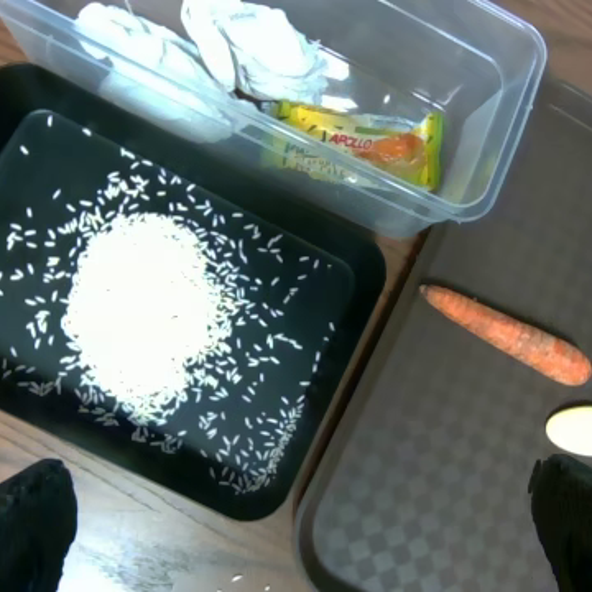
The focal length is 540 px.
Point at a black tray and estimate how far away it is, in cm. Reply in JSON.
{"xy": [38, 140], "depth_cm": 35.2}
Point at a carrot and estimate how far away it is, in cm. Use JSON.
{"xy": [520, 339], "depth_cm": 37.7}
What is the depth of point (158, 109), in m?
0.33
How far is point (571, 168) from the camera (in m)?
0.42
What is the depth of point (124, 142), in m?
0.36
